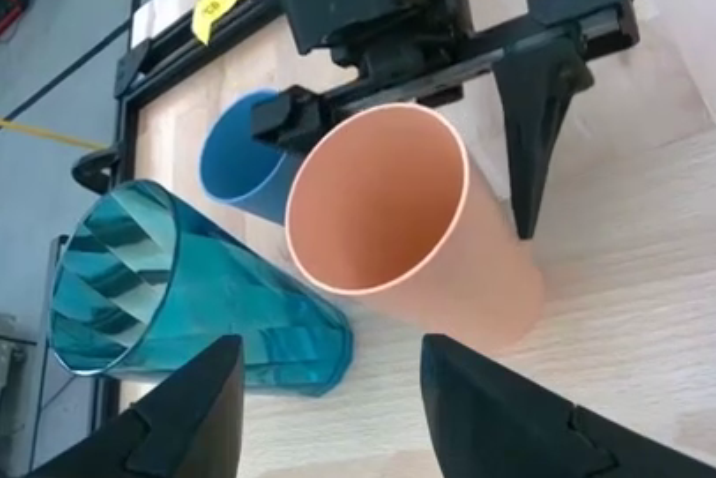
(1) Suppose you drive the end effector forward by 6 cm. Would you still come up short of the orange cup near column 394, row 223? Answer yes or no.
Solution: yes
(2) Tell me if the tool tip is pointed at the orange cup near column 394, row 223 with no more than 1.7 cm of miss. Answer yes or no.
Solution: no
